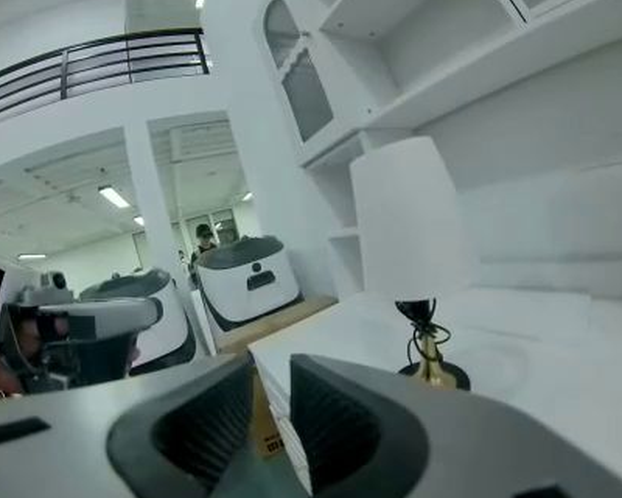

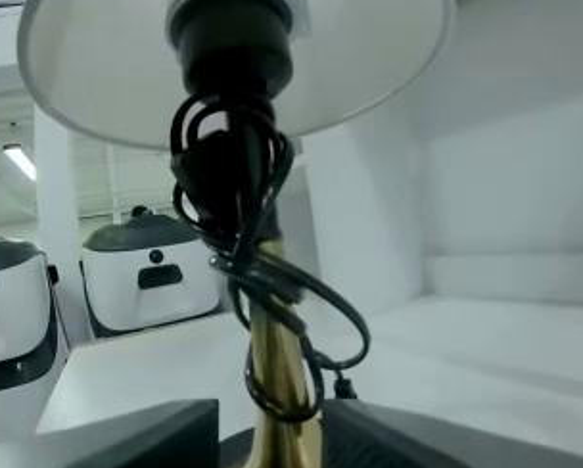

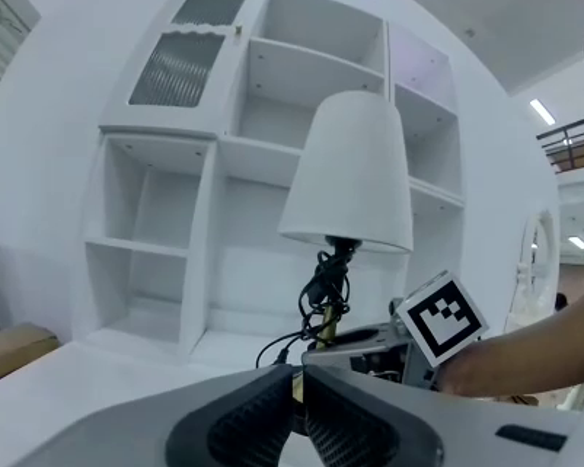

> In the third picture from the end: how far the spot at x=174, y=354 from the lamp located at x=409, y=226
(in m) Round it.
About 1.14 m
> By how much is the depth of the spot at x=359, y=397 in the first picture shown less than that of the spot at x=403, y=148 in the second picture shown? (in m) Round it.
0.42 m
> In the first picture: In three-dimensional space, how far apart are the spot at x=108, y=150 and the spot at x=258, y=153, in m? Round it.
About 1.97 m
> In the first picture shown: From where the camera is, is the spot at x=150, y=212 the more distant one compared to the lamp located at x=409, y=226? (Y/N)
Y
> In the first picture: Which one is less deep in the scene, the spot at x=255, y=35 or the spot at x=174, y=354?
The spot at x=255, y=35
